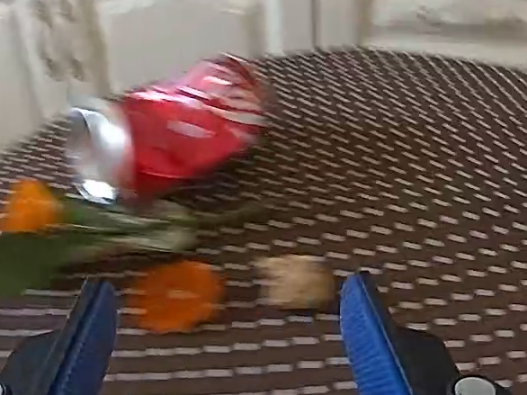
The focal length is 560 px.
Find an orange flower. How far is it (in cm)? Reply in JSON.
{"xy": [172, 299], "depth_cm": 23.2}
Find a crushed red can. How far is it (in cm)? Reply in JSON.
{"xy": [142, 145], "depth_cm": 25.8}
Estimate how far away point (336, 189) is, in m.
0.289
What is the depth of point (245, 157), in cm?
31.9
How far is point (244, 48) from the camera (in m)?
0.766
